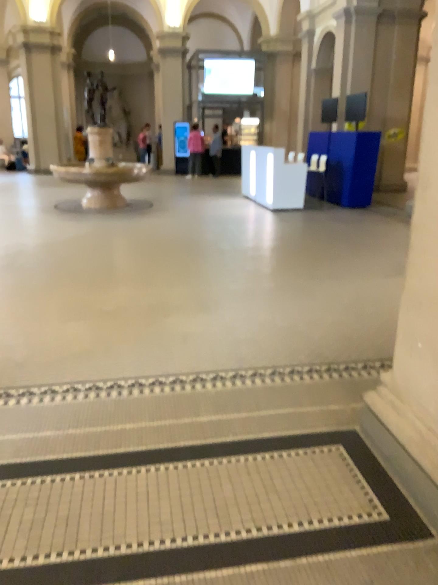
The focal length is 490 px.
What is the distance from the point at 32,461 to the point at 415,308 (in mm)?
1819

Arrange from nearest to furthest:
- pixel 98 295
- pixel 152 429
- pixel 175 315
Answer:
pixel 152 429, pixel 175 315, pixel 98 295

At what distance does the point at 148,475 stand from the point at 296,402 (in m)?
0.95

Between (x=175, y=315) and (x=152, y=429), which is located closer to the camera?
(x=152, y=429)

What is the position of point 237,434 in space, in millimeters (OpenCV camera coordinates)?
(86, 710, 2436)

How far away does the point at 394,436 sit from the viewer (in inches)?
82.8

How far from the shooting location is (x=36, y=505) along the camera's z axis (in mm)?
1976

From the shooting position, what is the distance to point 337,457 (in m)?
2.27

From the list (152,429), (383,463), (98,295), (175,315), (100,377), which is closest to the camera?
(383,463)

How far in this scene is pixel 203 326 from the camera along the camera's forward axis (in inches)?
150

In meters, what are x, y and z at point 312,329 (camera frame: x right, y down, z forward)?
(0.71, 0.29, 3.77)

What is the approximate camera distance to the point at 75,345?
3465mm

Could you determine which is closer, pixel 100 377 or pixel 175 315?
pixel 100 377

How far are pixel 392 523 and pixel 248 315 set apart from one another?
2.30 meters

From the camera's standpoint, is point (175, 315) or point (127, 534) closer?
point (127, 534)

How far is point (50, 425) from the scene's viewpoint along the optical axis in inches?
99.0

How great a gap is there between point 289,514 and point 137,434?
86cm

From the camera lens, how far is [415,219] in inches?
79.7

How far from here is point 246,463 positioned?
222cm

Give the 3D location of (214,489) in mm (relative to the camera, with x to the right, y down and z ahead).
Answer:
(-23, 832, 2066)

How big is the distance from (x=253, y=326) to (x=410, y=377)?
1.79 metres

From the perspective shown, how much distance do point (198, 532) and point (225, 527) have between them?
11 cm

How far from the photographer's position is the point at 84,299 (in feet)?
14.3
